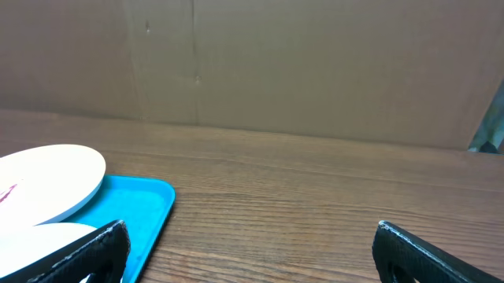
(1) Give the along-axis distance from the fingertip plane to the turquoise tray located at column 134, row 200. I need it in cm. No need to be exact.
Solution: Approximately 23 cm
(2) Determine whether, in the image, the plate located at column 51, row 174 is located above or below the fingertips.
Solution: Above
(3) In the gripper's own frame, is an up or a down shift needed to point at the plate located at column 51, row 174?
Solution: Down
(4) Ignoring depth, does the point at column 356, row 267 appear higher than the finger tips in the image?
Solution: No
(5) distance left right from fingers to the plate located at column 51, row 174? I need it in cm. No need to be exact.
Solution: 31 cm to the left
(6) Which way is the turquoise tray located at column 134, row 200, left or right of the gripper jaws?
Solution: Left
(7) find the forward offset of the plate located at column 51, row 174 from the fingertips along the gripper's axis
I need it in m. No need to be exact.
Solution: Approximately 0.26 m
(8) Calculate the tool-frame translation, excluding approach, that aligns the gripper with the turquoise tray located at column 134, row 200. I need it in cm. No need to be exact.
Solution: 17 cm to the left / 17 cm down
